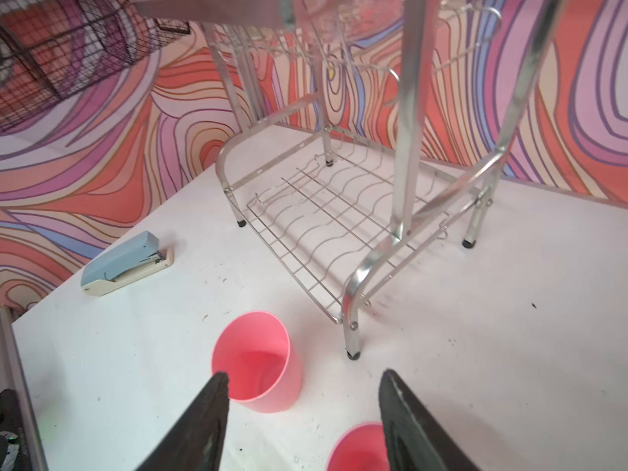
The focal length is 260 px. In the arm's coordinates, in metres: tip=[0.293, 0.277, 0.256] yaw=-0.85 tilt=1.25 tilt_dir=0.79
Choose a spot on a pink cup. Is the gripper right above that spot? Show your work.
Pink cup: pixel (255, 354)
Going straight down, the gripper lands at: (335, 450)
Offset right in the image ≈ -0.092 m
Offset up in the image ≈ 0.095 m
Image right, in the arm's axes = (cos(yaw), sin(yaw)) = (cos(-0.85), sin(-0.85)) = (0.660, -0.751)
Image up, in the arm's axes = (-sin(yaw), cos(yaw)) = (0.751, 0.660)
Move = offset right * image right + offset up * image up = -0.092 * (0.660, -0.751) + 0.095 * (0.751, 0.660) = (0.011, 0.132) m
New position = tip + move = (0.293, 0.277) + (0.011, 0.132) = (0.304, 0.409) m
Length of the move = sqrt(0.011^2 + 0.132^2) = 0.132 m
Lined up (within 0.02 m)? 0.132 >= 0.02, so no
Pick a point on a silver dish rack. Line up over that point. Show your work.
Silver dish rack: pixel (365, 203)
Going straight down, the gripper lands at: (335, 450)
Offset right in the image ≈ 0.082 m
Offset up in the image ≈ 0.349 m
Image right, in the arm's axes = (cos(yaw), sin(yaw)) = (cos(-0.85), sin(-0.85)) = (0.660, -0.751)
Image up, in the arm's axes = (-sin(yaw), cos(yaw)) = (0.751, 0.660)
Move = offset right * image right + offset up * image up = 0.082 * (0.660, -0.751) + 0.349 * (0.751, 0.660) = (0.316, 0.169) m
New position = tip + move = (0.293, 0.277) + (0.316, 0.169) = (0.609, 0.446) m
Length of the move = sqrt(0.316^2 + 0.169^2) = 0.358 m
Lined up before the move (within 0.02 m)? 0.358 >= 0.02, so no
